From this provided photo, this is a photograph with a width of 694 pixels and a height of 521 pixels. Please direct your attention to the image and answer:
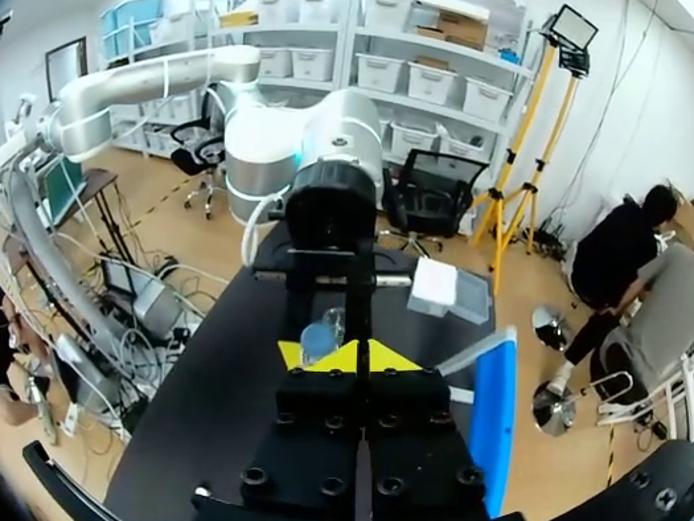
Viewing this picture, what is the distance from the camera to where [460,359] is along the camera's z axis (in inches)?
16.08

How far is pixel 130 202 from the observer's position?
2062 mm

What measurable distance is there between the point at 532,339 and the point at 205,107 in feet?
9.626

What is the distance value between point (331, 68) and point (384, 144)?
66.5 centimetres

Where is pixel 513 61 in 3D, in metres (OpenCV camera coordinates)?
(0.967, -1.163, 1.108)

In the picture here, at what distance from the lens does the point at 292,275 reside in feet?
0.757

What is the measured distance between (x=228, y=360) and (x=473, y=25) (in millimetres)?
2109

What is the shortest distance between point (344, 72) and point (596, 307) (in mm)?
2113

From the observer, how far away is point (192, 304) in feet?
4.778

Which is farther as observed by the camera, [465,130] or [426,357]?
[465,130]

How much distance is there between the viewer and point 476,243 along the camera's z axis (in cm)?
207.3

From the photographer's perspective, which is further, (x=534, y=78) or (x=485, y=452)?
(x=534, y=78)

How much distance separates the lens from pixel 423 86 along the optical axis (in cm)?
140.0

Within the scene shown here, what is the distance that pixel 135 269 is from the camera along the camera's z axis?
1076mm

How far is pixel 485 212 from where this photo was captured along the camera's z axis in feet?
5.781

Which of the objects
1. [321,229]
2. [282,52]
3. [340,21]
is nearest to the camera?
[321,229]

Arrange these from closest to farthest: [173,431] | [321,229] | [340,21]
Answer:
[321,229] < [173,431] < [340,21]

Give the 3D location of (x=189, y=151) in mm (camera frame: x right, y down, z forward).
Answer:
(-1198, -791, 1742)

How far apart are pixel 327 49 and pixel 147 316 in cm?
183.0

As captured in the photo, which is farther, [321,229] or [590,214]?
[590,214]

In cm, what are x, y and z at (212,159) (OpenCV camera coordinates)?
(-95.4, -68.7, 169.8)

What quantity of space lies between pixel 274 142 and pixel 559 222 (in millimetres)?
2729

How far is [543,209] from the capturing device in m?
2.055
